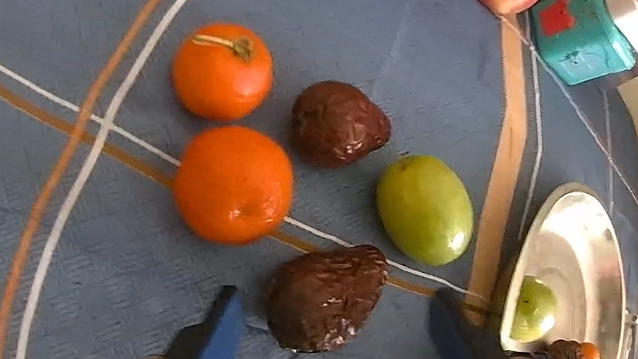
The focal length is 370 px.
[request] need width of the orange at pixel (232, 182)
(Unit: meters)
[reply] 0.036 meters
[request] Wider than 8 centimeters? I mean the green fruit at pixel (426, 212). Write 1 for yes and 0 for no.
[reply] 0
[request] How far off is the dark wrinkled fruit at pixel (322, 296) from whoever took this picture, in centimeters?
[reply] 11.6 centimeters
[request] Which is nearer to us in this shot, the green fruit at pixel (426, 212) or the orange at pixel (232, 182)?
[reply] The orange
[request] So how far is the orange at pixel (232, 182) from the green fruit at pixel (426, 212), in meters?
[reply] 0.076 meters
